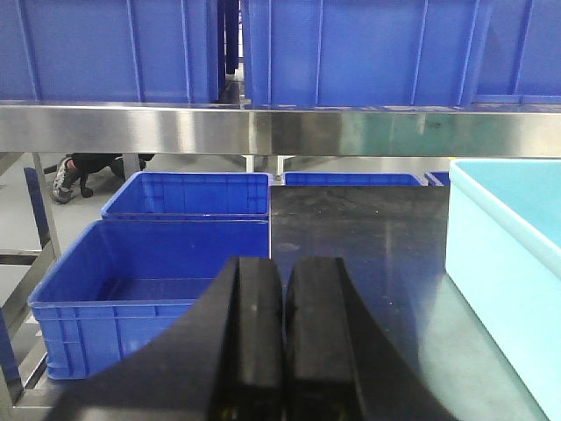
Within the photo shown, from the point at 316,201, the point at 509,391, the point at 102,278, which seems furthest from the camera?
the point at 102,278

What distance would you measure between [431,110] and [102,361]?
2.269 feet

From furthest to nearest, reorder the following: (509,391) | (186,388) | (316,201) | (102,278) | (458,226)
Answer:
(102,278) → (316,201) → (458,226) → (509,391) → (186,388)

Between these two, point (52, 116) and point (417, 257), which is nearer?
point (417, 257)

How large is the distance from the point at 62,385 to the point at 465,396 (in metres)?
0.764

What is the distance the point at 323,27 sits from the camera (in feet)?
1.876

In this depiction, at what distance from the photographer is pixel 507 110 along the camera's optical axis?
58.9 centimetres

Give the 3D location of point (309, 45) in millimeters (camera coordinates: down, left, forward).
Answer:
(-194, -53, 580)

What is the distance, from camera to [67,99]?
589 mm

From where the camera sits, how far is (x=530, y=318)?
0.867 feet

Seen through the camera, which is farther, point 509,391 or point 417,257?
point 417,257

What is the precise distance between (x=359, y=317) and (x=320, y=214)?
1.432ft

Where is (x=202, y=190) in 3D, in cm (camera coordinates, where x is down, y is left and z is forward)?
(0.1, 19.7, 124.1)

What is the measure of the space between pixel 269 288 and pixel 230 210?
45.40 inches

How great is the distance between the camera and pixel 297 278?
10.3 cm

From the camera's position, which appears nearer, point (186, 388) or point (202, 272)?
point (186, 388)

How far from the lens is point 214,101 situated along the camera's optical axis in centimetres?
60.7

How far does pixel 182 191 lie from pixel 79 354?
55.5cm

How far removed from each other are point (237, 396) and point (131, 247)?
986mm

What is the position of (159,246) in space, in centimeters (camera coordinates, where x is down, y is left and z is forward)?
(13.1, 25.9, 100.4)

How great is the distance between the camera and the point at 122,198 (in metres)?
1.079

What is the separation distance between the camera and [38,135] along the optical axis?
55.2cm

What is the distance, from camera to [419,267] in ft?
1.354
